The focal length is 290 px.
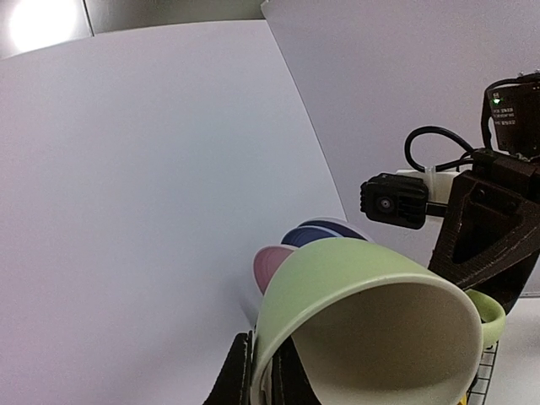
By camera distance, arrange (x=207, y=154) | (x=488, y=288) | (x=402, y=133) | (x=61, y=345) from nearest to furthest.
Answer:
(x=488, y=288), (x=61, y=345), (x=207, y=154), (x=402, y=133)

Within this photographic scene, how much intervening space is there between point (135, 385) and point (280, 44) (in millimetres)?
931

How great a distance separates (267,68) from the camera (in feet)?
2.450

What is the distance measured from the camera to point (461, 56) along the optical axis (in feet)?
1.548

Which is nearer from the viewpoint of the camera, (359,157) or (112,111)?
(112,111)

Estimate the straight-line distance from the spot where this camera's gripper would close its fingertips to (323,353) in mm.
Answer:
64

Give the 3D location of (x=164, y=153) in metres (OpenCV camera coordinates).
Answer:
(-0.190, -0.084, 0.537)

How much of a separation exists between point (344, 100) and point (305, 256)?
705mm

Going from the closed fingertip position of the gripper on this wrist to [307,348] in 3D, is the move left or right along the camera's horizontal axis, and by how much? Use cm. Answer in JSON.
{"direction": "right", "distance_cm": 2.5}

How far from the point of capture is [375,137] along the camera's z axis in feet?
2.324

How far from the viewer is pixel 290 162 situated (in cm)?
75.2

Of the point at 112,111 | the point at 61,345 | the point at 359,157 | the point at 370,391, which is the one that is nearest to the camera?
the point at 370,391

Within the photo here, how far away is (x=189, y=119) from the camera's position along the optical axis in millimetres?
579

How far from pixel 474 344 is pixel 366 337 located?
68 millimetres

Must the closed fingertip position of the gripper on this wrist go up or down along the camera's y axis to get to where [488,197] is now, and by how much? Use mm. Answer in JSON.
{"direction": "up", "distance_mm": 53}

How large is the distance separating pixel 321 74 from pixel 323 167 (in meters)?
0.269

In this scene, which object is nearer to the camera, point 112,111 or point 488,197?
point 488,197

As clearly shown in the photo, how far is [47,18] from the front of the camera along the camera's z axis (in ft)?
1.351

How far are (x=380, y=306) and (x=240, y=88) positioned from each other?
64.3 cm

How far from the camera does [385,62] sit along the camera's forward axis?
60.4 centimetres

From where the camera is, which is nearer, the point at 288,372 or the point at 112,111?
the point at 288,372

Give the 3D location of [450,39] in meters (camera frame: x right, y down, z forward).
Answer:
(0.411, -0.344, 0.472)

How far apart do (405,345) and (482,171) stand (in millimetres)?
117

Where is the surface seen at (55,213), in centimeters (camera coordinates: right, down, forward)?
(-34.2, 2.8, 39.3)

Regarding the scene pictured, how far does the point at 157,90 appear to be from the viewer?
0.541m

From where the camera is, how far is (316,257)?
0.104 metres

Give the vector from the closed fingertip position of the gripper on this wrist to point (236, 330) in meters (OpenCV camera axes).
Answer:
(-0.056, 0.237, 0.490)
